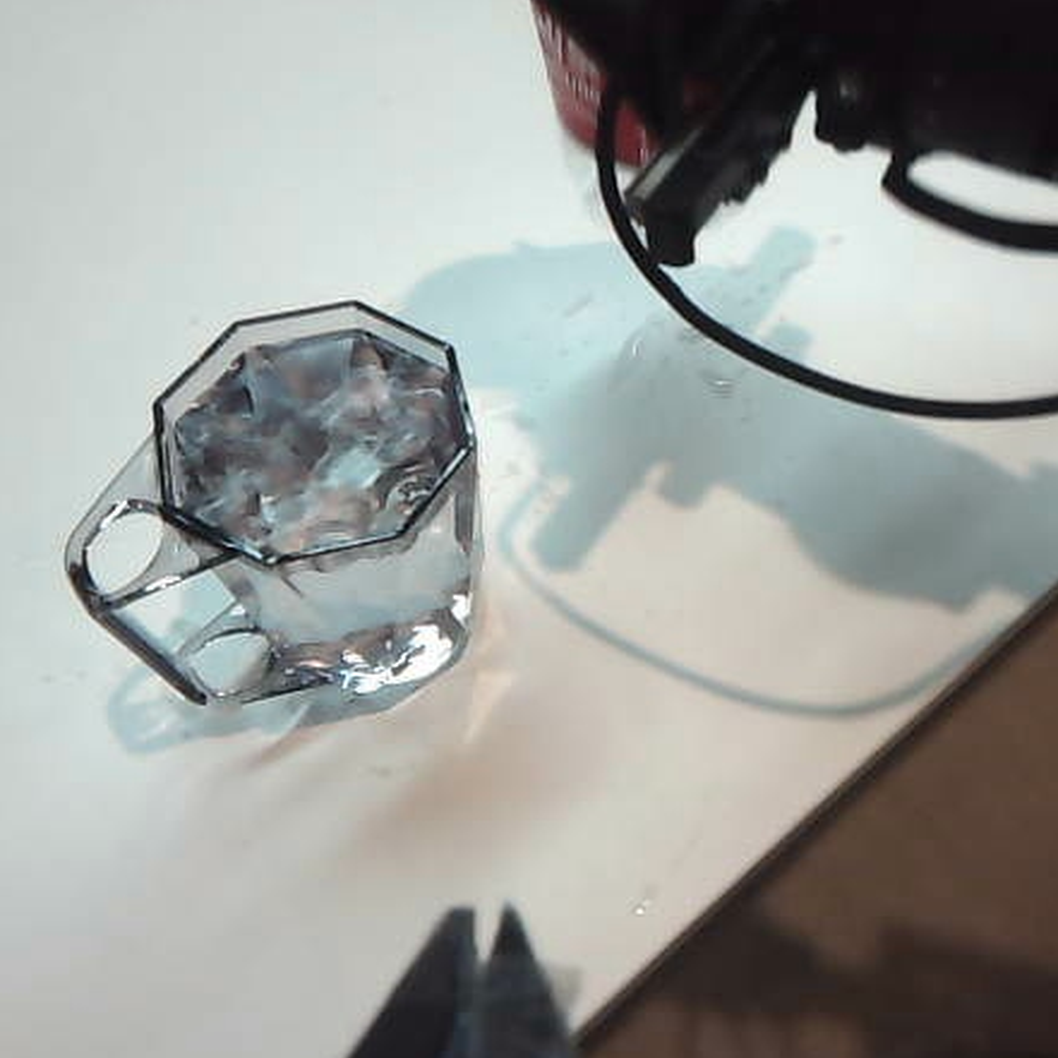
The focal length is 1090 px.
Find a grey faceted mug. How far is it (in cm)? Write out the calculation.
Pixel: (284, 543)
Opposite edges: (87, 515), (475, 496)
Apparent size = sqrt((475 - 87)**2 + (515 - 496)**2) = 388 px
Real size ~ 9.6 cm
Depth = focal length * real size / apparent size = 1090 * 9.6 / 388 = 27.0 cm
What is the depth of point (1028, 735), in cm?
99.1
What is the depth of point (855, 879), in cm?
92.2
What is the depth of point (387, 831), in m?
0.322
